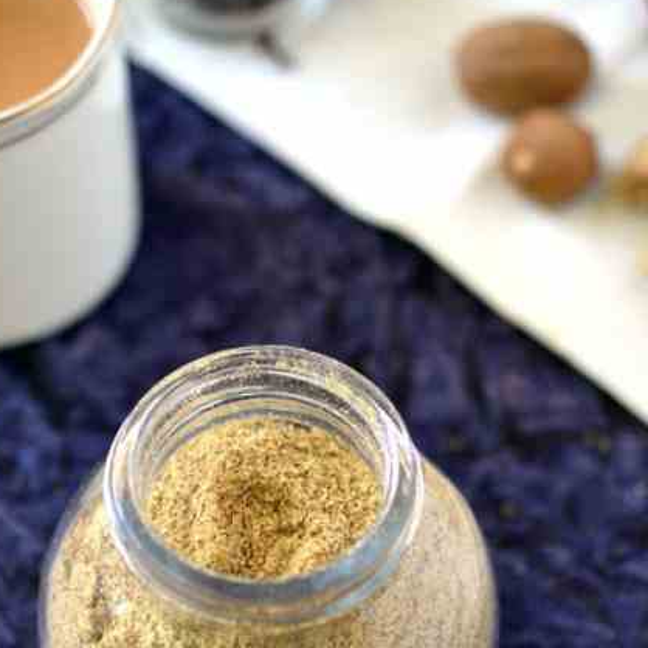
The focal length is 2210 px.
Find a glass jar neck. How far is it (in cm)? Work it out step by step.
Location: (272, 400)
Opposite edges: (107, 472), (420, 487)
Apparent size = √((420 − 107)² + (487 − 472)²) = 313 px
Physical size ≈ 4.8 cm
Depth = focal length × physical size ÷ apparent size = 2210 × 4.8 ÷ 313 = 33.9 cm
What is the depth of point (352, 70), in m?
0.48
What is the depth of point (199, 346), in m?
0.45
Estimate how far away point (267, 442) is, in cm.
34.9
